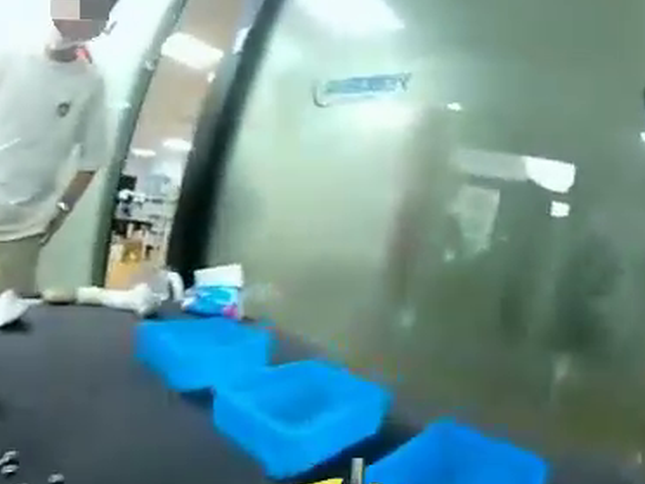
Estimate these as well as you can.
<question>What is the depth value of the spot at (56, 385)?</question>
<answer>0.304 metres</answer>
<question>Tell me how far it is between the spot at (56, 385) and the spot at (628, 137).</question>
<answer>0.793 metres</answer>
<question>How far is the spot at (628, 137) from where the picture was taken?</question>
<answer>0.376 metres</answer>
